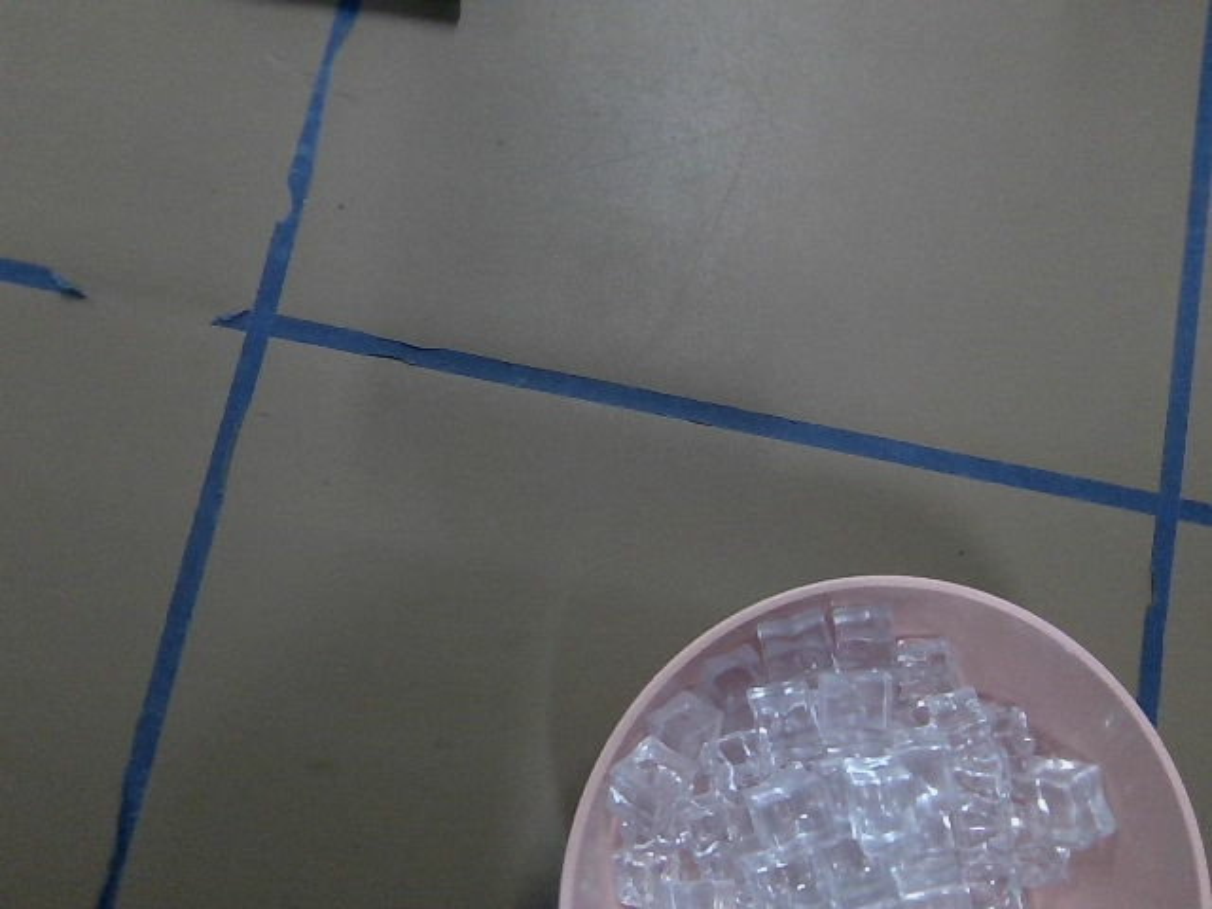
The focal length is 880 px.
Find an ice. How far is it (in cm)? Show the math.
Pixel: (798, 644)
Edge pixels: (762, 655), (830, 638)
Apparent size = sqrt((830 - 762)**2 + (655 - 638)**2) = 70 px
Actual size ~ 2.5 cm
Depth = focal length * actual size / apparent size = 880 * 2.5 / 70 = 31.4 cm
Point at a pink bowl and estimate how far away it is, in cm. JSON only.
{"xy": [1015, 658], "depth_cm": 30.3}
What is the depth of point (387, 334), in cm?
37.5
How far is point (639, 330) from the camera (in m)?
0.382
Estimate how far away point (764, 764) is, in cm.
30.3
